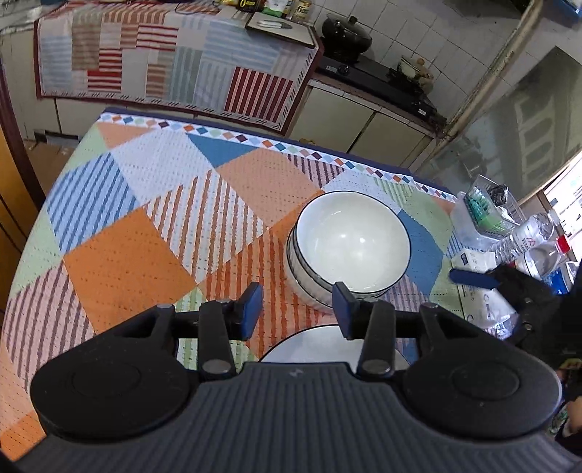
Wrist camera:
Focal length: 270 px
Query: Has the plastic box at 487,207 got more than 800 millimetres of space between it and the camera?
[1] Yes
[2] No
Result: [2]
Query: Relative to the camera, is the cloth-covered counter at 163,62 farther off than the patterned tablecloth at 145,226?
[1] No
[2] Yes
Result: [2]
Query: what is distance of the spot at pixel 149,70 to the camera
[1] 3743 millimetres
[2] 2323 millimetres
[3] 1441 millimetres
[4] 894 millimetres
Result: [4]
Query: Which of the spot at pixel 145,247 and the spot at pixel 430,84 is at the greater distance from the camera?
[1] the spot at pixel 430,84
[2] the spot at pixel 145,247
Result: [1]
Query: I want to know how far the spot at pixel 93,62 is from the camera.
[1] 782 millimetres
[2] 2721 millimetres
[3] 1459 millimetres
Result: [1]
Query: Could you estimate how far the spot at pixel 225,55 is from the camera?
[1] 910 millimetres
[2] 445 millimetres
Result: [1]
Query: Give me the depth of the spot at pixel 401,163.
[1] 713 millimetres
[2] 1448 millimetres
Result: [2]
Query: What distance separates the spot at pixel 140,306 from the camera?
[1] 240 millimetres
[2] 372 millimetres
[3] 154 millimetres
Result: [1]
